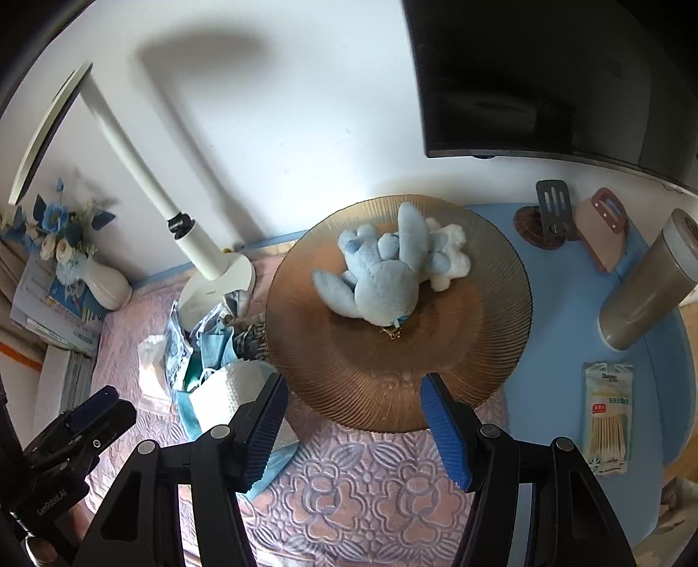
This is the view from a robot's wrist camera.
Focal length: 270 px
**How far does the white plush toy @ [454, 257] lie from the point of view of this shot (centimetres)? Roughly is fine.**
28 cm

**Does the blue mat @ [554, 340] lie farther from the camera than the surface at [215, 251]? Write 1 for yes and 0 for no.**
0

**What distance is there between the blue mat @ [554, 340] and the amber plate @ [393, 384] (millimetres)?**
206 mm

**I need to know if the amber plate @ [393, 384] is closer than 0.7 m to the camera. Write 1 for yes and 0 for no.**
1

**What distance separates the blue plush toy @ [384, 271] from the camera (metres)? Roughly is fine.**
0.28 m

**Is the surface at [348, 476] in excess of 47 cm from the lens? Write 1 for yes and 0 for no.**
0

